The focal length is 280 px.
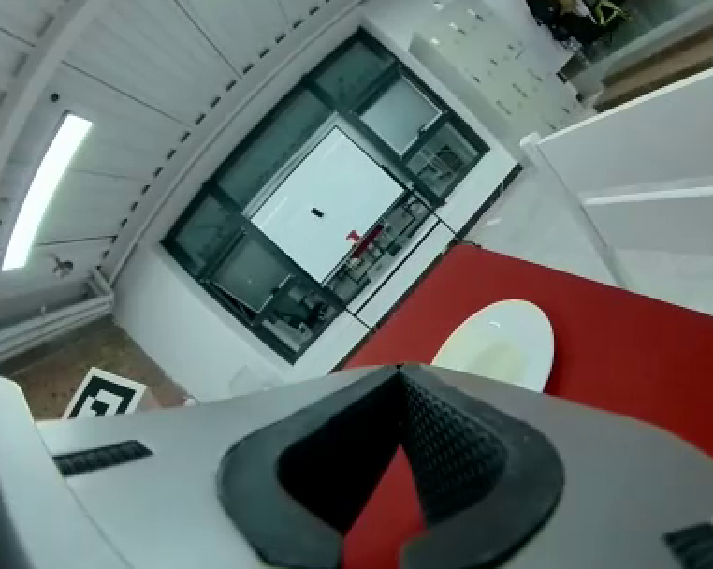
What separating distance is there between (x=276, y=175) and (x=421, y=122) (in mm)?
1461

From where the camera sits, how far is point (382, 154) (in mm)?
2412

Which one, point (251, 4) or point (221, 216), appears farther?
point (221, 216)

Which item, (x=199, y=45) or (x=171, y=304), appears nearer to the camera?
(x=199, y=45)

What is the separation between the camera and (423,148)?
2.396 metres

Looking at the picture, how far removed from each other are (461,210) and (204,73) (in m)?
2.353

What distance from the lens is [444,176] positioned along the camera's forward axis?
246.4 cm

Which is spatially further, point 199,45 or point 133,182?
point 133,182

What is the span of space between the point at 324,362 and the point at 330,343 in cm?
18.6

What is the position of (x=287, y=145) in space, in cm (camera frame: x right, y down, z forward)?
(-66.1, -124.4, 238.8)

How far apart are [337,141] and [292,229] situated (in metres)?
0.746

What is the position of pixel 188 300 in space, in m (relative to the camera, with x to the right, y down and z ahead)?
(-1.601, 0.187, 2.604)

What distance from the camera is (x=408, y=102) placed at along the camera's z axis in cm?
230.4

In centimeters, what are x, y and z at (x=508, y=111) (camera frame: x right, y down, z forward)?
(123.9, -141.3, 186.1)

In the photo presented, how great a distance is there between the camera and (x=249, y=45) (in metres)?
1.601

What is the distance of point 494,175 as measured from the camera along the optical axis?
2.319 metres

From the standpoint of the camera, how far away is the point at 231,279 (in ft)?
8.773

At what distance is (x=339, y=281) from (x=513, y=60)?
2.513 m

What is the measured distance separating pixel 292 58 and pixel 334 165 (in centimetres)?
106.4

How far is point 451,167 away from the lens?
8.005 ft

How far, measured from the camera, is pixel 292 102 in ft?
7.494
